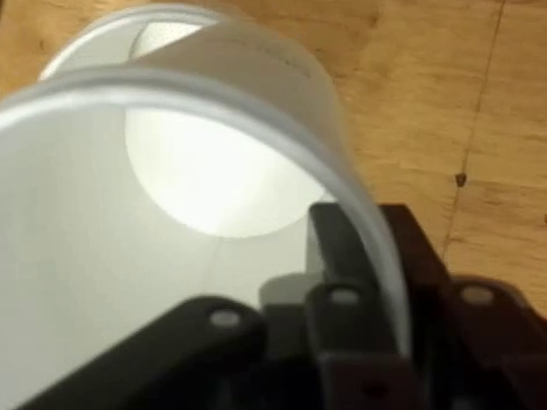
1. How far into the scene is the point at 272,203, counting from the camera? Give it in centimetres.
25 cm.
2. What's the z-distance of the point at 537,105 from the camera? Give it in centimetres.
37 cm.
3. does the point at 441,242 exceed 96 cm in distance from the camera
No.
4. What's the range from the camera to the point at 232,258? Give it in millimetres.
244 mm.
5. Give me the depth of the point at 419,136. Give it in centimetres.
38 cm.
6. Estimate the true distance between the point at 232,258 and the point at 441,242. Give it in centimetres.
18 cm.
